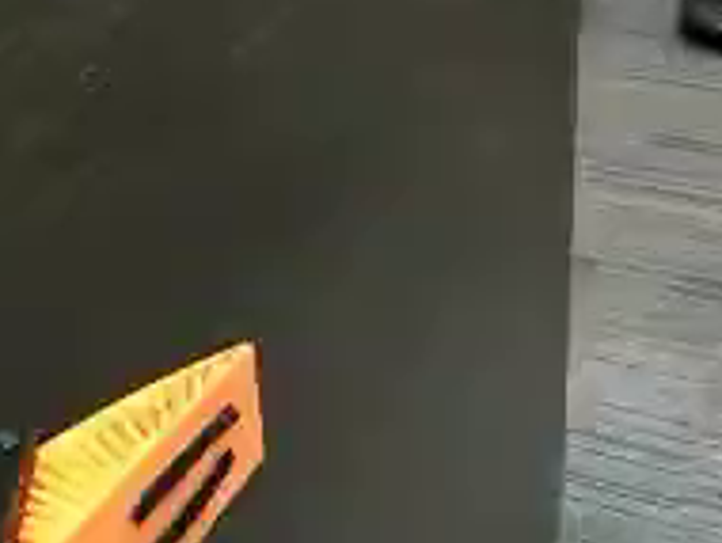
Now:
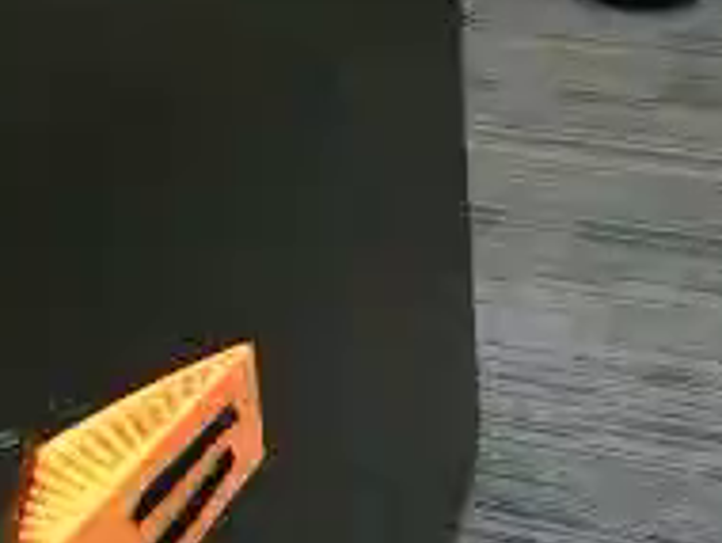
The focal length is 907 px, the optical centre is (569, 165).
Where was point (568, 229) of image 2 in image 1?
[663, 283]
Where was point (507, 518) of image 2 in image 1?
out of view
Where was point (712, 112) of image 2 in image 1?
out of view
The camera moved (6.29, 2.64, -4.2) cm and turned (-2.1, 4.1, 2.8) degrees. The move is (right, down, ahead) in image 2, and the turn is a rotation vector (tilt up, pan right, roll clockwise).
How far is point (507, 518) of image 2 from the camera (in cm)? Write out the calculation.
Match in image 1: out of view, so can't triangulate
Estimated depth ≈ 114.8 cm
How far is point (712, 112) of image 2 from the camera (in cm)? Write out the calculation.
Match in image 1: out of view, so can't triangulate
Estimated depth ≈ 193.8 cm
